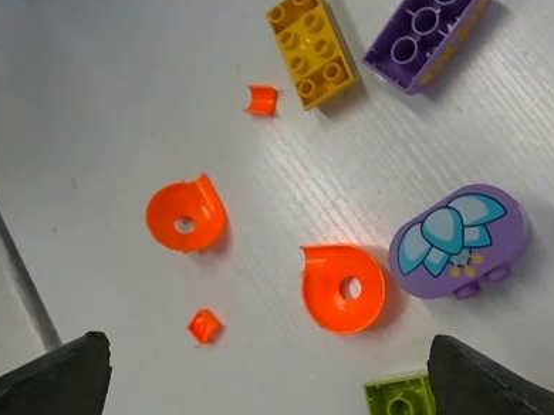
Q: If the robot turns its camera a little to the left, does the purple brick at (448,2) move toward the middle of the view?
1) no
2) yes
A: 1
Q: If someone blew on the green brick at (404,407) from the side facing away from the middle of the photo, which way would it drift in the image, right or left?
1) right
2) left
A: 2
Q: If you swept your gaze across the photo from one side edge to the other, which edge, right or left, should you start from to reach the green brick at (404,407) as early as possible?
1) left
2) right
A: 2
Q: A stop to keep the purple brick at (448,2) from being shoved away by the gripper should go on which side of the purple brick at (448,2), right or left, in the camera's view?
1) right
2) left
A: 1
